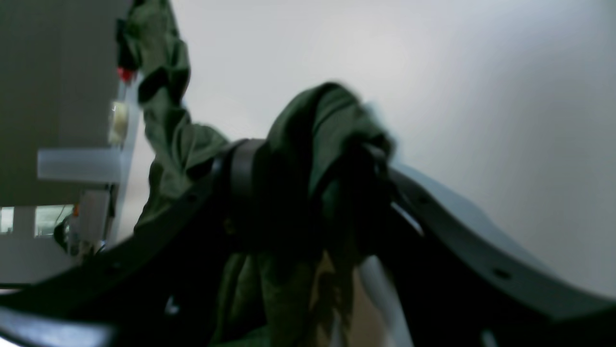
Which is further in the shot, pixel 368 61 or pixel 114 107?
pixel 114 107

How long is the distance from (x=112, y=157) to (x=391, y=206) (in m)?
0.63

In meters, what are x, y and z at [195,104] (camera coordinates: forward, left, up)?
(0.271, 0.117, 0.071)

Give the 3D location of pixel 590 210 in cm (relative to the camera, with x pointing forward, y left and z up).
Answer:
(7.5, -8.1, -1.1)

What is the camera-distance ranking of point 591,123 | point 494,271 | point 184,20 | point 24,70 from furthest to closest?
point 24,70, point 184,20, point 591,123, point 494,271

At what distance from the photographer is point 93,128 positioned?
0.58 metres

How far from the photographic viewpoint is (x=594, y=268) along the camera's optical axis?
0.07 meters

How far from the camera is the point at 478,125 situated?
0.315 feet

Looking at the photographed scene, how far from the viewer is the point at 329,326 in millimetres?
126

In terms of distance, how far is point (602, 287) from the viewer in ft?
0.24

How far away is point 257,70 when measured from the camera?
7.76 inches

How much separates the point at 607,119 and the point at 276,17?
17.9 centimetres

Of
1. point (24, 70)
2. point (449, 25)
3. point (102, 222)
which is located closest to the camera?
point (449, 25)

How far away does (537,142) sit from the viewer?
84mm

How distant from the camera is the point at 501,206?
0.09m

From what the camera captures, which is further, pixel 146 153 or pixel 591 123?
pixel 146 153

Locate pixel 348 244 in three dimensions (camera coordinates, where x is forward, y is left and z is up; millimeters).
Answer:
(117, -18, -31)

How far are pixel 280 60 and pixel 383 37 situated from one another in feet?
0.25

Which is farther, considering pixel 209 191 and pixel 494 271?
pixel 209 191

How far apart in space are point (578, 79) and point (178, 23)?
0.37m

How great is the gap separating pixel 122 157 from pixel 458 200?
0.61m

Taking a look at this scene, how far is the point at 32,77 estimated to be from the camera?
0.49 m

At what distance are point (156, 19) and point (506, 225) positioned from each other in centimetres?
39.5
